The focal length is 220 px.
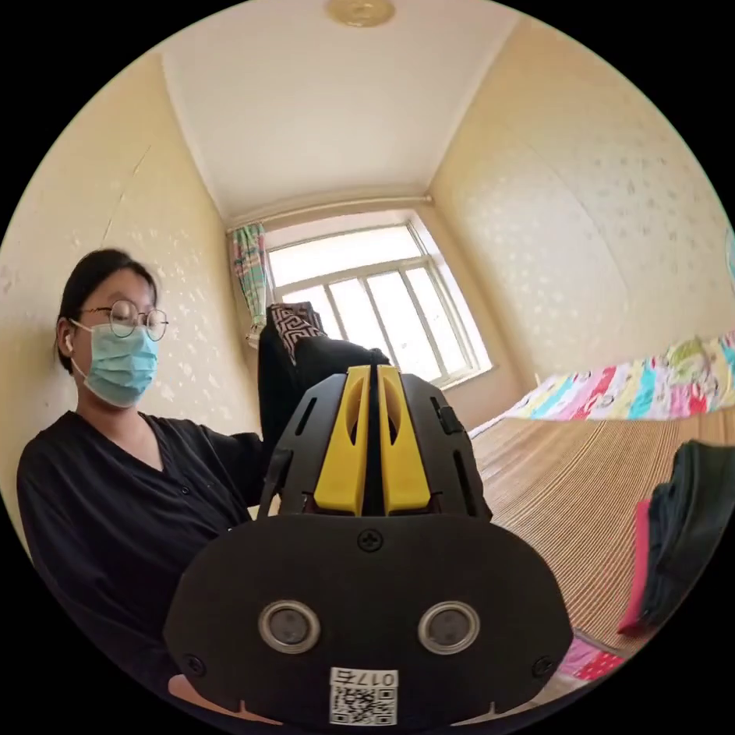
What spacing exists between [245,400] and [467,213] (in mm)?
2987

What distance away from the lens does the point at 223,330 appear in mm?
1438

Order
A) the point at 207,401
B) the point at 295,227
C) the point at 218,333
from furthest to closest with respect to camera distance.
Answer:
the point at 295,227 > the point at 218,333 > the point at 207,401

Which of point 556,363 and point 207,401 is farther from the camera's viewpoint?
point 556,363

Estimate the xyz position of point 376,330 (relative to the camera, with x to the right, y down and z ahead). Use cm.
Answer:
(10.1, -39.3, 230.2)

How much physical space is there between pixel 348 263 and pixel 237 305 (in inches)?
52.37

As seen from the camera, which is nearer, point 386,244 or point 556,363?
point 556,363

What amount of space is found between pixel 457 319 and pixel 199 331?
2544 millimetres

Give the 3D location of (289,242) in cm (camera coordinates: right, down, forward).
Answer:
(-94.6, -152.8, 229.1)

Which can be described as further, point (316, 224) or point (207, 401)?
point (316, 224)

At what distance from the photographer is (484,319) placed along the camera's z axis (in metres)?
2.258

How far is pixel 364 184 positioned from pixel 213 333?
2393 millimetres

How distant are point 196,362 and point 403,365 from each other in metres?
1.851

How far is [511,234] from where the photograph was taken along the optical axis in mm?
1636

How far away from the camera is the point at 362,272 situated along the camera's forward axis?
2.369 m

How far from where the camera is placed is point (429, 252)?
2520mm

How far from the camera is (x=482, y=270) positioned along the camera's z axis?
221.0 cm

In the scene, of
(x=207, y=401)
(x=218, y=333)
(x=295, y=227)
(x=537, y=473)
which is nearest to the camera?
(x=537, y=473)

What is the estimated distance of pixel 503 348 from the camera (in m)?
2.227

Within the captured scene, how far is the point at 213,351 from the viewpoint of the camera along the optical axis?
1192 millimetres

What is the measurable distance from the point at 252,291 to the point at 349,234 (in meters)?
1.478

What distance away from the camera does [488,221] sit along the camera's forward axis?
1.816m

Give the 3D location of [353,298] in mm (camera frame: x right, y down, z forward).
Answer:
(-155, -759, 2327)
